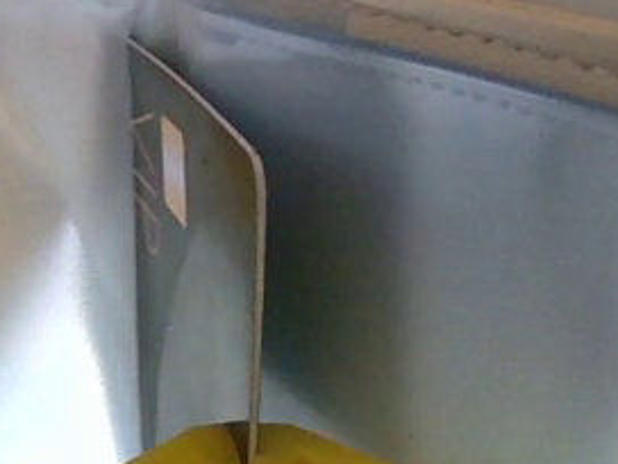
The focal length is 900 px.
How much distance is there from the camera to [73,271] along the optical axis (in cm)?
13.9

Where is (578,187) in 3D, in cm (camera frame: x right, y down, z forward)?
(2.2, -0.4, 7.8)

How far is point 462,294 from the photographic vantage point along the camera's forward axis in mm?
90

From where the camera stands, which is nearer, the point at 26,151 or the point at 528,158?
the point at 528,158

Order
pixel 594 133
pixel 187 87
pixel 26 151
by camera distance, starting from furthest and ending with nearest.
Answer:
pixel 26 151 → pixel 187 87 → pixel 594 133

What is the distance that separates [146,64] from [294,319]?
0.037 metres

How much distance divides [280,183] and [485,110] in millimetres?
30

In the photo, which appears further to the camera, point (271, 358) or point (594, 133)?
point (271, 358)

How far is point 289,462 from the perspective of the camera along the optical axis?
8.4 centimetres

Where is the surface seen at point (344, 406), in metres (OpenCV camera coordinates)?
(0.004, 0.020, 0.107)

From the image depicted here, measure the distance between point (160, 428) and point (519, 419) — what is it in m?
0.061

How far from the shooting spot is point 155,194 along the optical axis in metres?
0.120

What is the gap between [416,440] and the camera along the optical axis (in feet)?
0.328

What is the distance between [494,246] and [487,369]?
0.013m

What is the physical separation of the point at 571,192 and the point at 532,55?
0.039 ft

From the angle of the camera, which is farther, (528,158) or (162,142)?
(162,142)

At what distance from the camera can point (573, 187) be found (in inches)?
3.07

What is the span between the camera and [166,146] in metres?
0.113

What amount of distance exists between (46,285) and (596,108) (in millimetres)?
97

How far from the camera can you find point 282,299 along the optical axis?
0.109 metres

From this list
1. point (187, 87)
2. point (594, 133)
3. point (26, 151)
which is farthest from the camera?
point (26, 151)

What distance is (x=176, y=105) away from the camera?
108 mm

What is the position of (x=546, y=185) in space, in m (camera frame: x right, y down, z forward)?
(0.020, -0.004, 0.080)
